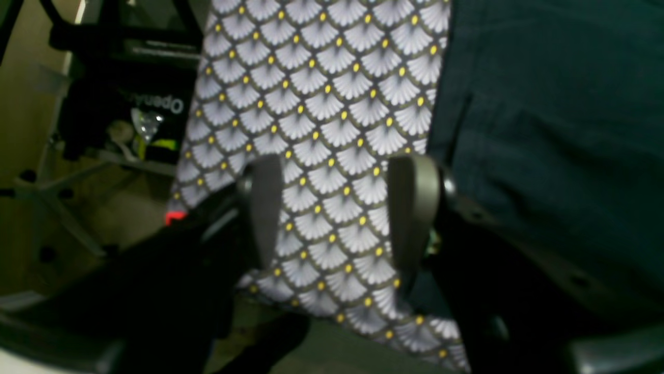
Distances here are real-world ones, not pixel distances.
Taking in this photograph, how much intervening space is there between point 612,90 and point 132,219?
1.507 metres

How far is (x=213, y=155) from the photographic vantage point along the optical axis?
25.8cm

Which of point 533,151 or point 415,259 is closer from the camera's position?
point 415,259

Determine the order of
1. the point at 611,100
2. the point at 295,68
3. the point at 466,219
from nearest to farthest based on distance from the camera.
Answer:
1. the point at 466,219
2. the point at 611,100
3. the point at 295,68

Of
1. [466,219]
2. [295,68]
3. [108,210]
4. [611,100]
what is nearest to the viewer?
[466,219]

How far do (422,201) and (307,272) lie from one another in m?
0.172

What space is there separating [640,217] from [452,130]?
13.0 centimetres

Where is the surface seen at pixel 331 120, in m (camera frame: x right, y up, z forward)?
(-0.005, 0.057, 0.234)

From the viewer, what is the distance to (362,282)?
223 millimetres

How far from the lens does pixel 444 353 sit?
0.203 meters

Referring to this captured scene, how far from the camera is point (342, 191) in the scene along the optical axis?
0.230m

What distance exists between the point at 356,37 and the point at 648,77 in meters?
0.202

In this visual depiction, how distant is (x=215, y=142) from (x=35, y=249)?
1.666m

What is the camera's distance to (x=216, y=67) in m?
0.259

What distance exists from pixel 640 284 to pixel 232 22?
14.48 inches

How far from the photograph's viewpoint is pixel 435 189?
85 mm

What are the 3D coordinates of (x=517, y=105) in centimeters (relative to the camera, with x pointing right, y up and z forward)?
(12.7, 6.0, 19.8)

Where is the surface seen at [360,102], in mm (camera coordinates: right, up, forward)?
(19, 71, 228)

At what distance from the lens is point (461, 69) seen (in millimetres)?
208

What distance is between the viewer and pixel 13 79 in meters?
1.301

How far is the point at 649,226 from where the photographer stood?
17.6 centimetres

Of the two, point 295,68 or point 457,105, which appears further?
point 295,68

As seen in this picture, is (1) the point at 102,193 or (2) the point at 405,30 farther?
(1) the point at 102,193
